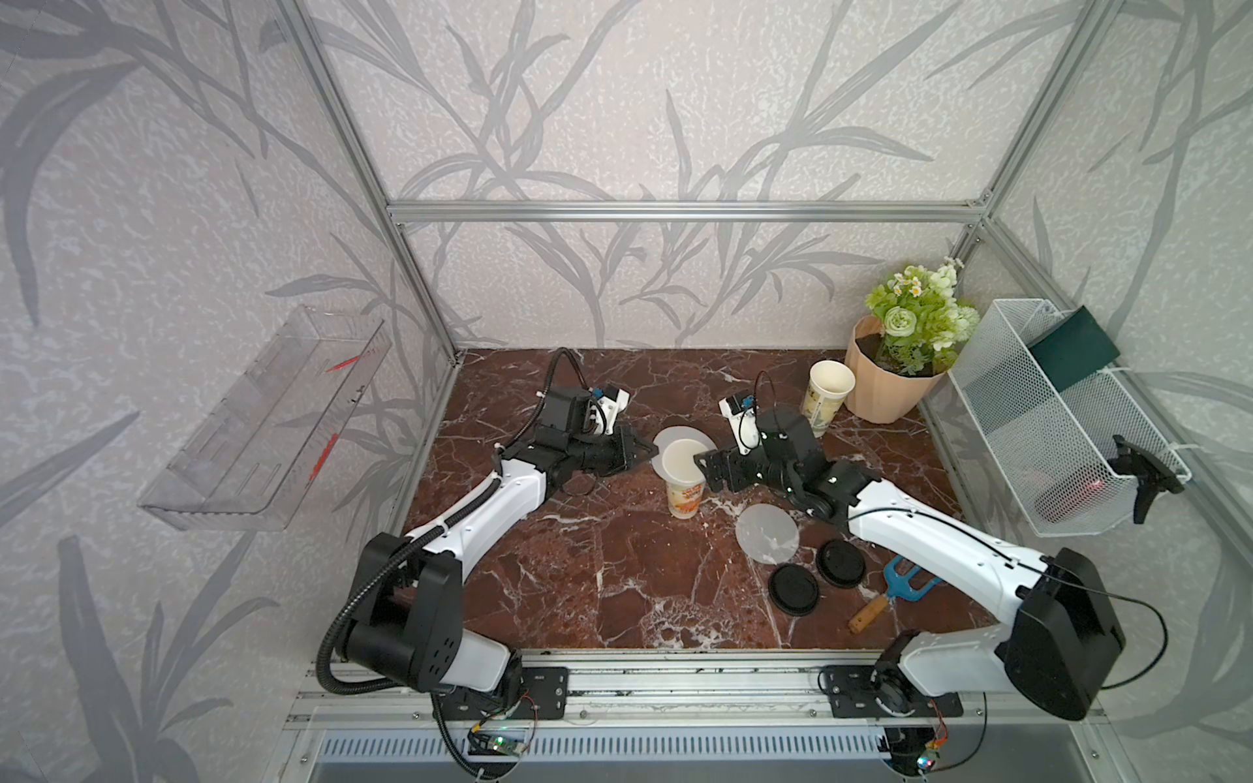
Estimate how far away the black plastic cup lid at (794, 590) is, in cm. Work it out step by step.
Endpoints: (780, 612), (808, 567)
Physical size ≈ 9.3 cm
Apparent size = √((808 - 780)² + (612 - 567)²) = 53 px
Focal length ≈ 480 px
Distance from the camera = focal length × physical size / apparent size = 480 × 9.3 / 53 = 84.2 cm
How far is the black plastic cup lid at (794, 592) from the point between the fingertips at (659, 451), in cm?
34.0
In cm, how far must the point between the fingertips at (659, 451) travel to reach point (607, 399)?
12.9
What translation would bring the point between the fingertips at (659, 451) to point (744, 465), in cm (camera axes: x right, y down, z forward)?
12.7, 0.7, -10.9
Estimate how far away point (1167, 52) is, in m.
0.643
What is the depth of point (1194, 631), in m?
0.612
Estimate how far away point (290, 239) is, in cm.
74.5
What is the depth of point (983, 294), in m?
1.003
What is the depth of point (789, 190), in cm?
95.4
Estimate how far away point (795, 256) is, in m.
1.070
